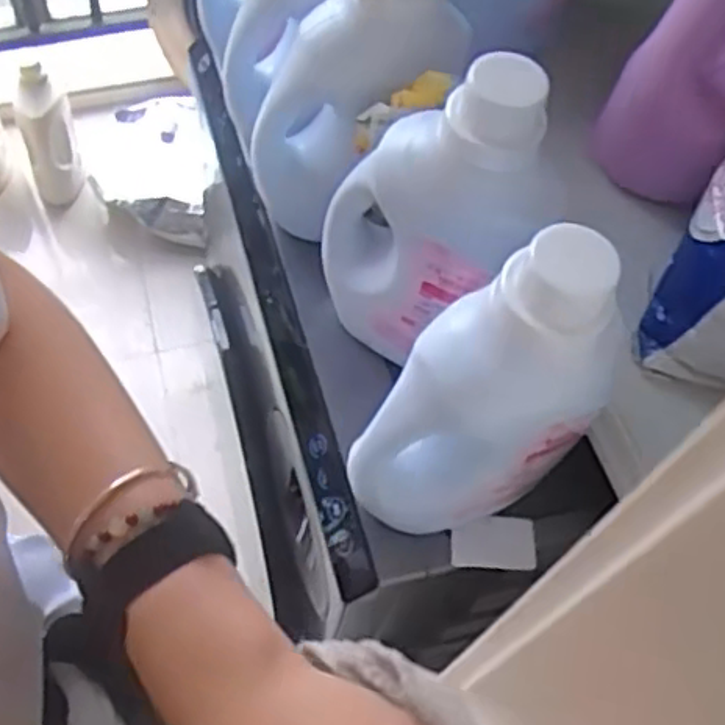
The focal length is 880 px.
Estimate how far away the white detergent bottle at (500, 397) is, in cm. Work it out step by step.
Edges: (367, 513), (620, 260)
Actual size ≈ 22.0 cm
Apparent size = √((620 - 367)² + (513 - 260)²) = 358 px
Depth = focal length × actual size / apparent size = 880 × 22.0 / 358 = 54.1 cm
